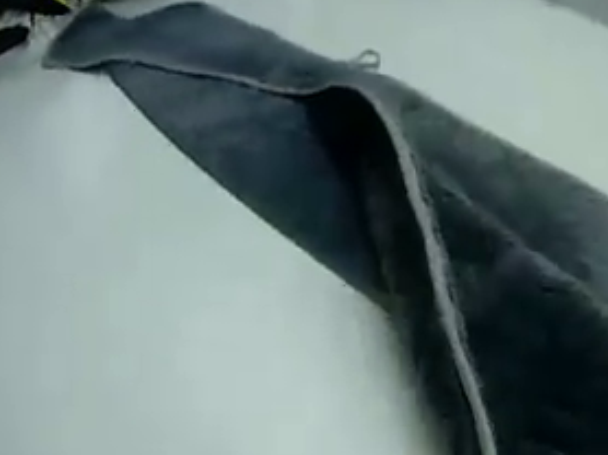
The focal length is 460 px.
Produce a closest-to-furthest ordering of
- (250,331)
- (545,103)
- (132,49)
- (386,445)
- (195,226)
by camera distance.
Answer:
1. (386,445)
2. (250,331)
3. (195,226)
4. (545,103)
5. (132,49)

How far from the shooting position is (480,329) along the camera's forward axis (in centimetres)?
17.3

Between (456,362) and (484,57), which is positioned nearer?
(456,362)

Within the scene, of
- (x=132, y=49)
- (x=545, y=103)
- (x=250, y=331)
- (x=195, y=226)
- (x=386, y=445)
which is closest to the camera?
(x=386, y=445)

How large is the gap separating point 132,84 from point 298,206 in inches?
9.64

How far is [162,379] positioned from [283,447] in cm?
5.8

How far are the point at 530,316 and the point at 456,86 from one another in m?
0.293

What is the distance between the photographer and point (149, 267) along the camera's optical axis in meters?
0.223

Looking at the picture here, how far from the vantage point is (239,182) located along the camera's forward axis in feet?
0.886

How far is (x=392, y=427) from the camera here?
0.506 ft

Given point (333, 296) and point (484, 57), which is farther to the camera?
point (484, 57)

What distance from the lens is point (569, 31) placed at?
688 mm

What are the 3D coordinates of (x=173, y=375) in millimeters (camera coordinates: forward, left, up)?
(176, 56, -55)

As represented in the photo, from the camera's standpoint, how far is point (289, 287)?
0.689 feet

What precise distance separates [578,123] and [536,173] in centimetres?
14.3

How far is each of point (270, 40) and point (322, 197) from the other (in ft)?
0.941

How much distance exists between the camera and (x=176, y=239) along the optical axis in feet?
0.779

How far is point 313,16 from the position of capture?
0.571 meters

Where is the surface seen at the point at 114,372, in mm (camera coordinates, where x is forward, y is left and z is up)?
(178, 84, -54)

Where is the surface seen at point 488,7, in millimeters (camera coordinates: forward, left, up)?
(730, -295, 413)

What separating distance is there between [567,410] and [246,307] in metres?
0.138

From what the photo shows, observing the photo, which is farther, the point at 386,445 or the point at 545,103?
the point at 545,103

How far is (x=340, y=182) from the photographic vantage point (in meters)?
0.262
